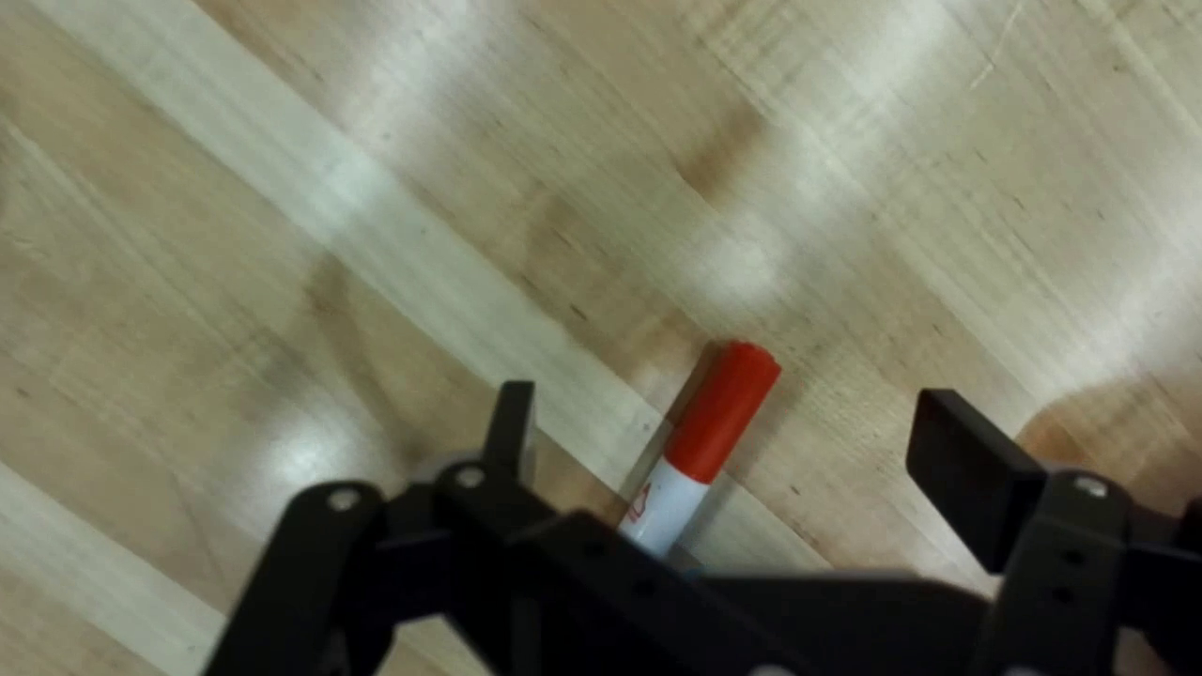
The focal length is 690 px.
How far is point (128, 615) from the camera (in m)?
0.21
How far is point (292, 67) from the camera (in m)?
0.18
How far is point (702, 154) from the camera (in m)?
0.19
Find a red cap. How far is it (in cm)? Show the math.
Position in the image: (745, 372)
Edges: (682, 472), (760, 347)
Size in the image = √((760 − 682)² + (472 − 347)²) = 147 px
Actual size ≈ 4.2 cm
Distance = focal length × actual size ÷ size in the image = 690 × 4.2 ÷ 147 = 19.7 cm
